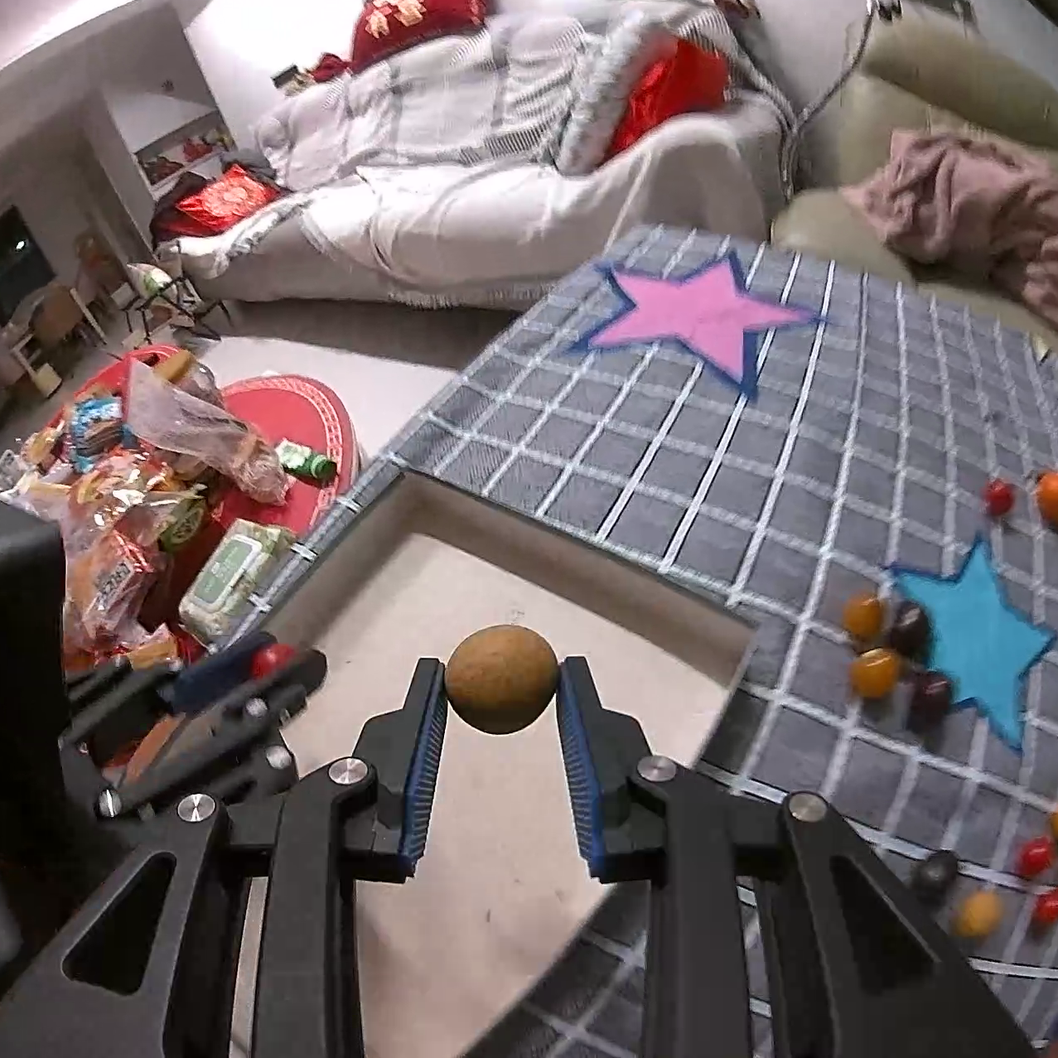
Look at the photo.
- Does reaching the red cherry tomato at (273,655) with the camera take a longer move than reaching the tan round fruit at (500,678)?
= yes
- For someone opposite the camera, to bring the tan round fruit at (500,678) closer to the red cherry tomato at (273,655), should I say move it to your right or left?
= right
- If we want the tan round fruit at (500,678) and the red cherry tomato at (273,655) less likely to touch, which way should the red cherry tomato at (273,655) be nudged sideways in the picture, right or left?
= left
